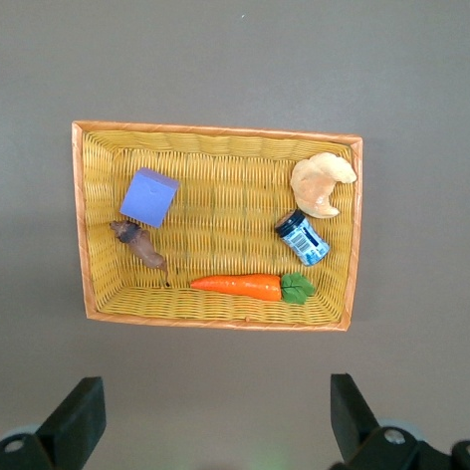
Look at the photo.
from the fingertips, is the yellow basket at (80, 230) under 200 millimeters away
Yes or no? No.
